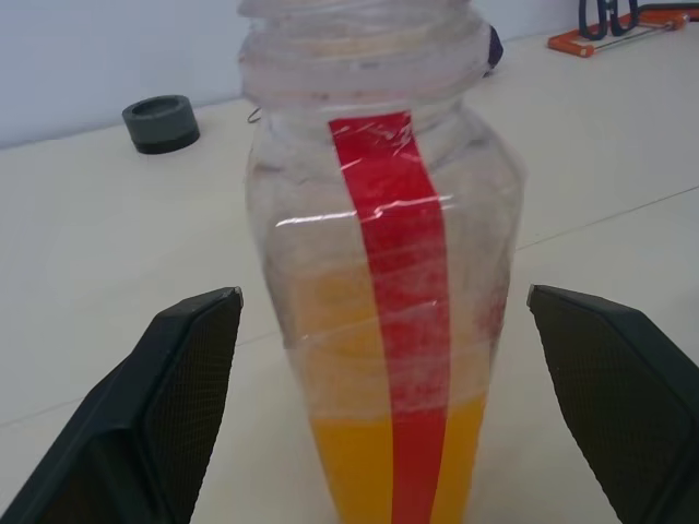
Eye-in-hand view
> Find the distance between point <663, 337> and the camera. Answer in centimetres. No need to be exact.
Roughly 7 centimetres.
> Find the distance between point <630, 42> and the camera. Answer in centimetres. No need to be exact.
Roughly 54 centimetres.
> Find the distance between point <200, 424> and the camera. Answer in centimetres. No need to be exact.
Roughly 7 centimetres.
